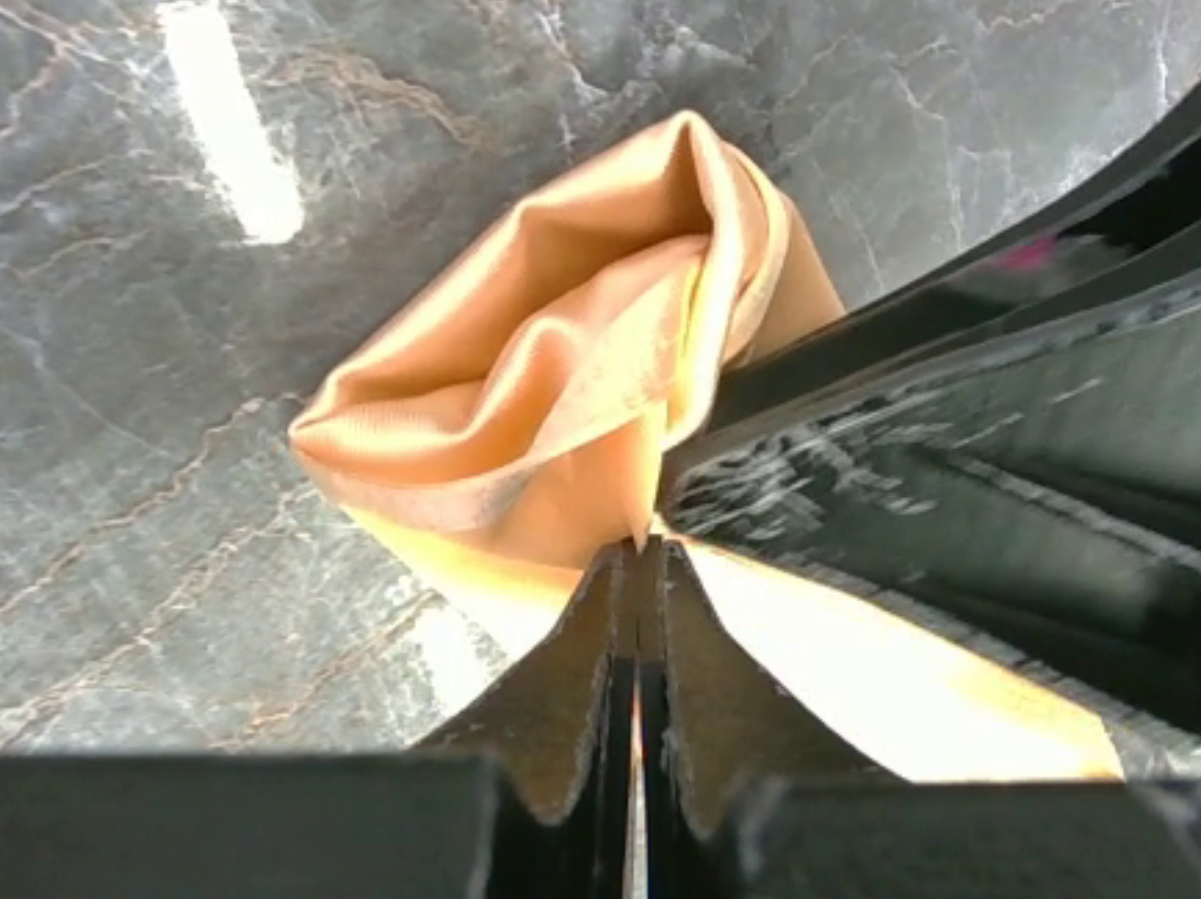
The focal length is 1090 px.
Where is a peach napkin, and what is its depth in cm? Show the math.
Position in the image: (491, 435)
Endpoints: (390, 547), (771, 186)
Size in the image = sqrt((771 - 390)^2 + (547 - 186)^2) = 525 px
True size: about 7.5 cm
Depth = focal length * true size / size in the image = 1090 * 7.5 / 525 = 15.6 cm
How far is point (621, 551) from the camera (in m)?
0.139
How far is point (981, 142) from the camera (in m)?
0.220
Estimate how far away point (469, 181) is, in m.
0.156
